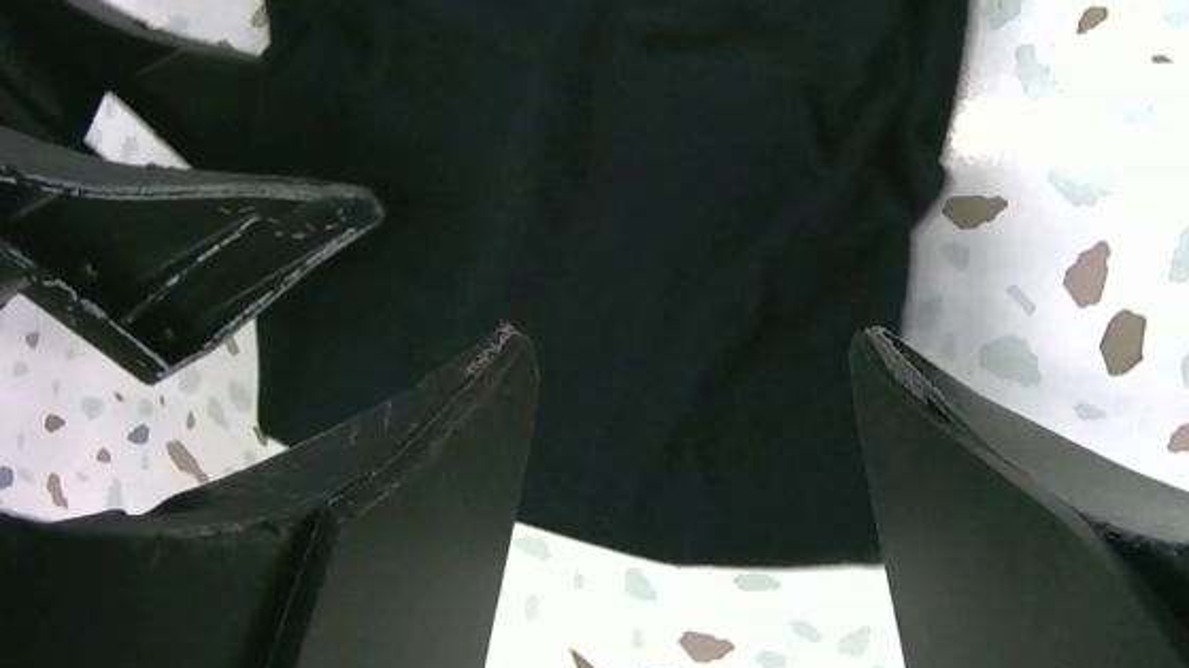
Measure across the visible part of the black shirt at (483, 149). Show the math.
Actual span: about 29.4 cm
Edges: (124, 96), (924, 216)
Span in the image = sqrt((924 - 124)^2 + (216 - 96)^2) = 809 px
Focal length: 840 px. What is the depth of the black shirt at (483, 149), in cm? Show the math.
Depth = focal length * actual span / span in the image = 840 * 29.4 / 809 = 30.5 cm
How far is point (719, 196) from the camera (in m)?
0.279
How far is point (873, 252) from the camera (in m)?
0.270
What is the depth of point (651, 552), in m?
0.312
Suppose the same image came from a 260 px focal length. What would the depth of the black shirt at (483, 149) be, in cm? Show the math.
Depth = focal length * actual span / span in the image = 260 * 29.4 / 809 = 9.4 cm
